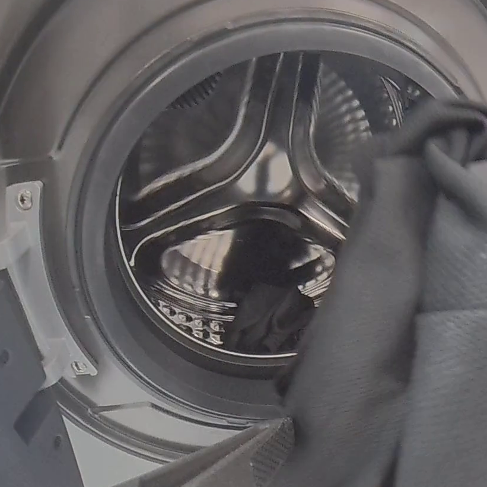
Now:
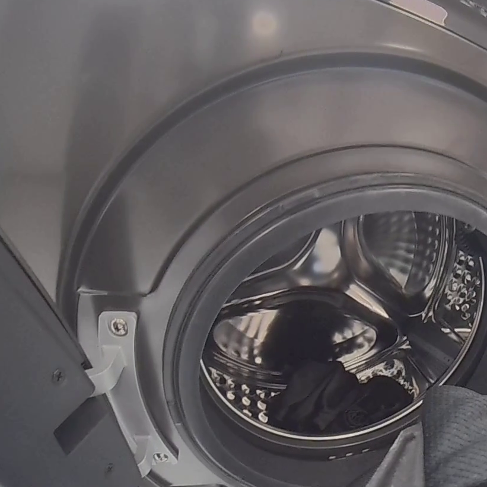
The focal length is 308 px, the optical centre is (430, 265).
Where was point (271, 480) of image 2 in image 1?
[205, 394]
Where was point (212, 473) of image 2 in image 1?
[136, 386]
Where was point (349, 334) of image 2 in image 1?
[306, 260]
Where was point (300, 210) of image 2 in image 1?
[211, 44]
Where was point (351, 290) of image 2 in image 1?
[306, 209]
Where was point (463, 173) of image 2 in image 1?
[400, 22]
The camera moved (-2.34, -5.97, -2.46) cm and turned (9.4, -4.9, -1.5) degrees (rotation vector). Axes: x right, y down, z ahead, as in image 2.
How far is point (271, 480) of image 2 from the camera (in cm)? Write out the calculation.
Match in image 1: (205, 394)
Lens distortion: too large to triangulate
Depth by eye ~ 21.7 cm
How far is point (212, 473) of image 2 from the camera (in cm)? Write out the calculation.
Match in image 1: (136, 386)
Lens distortion: too large to triangulate
Depth by eye ~ 18.3 cm
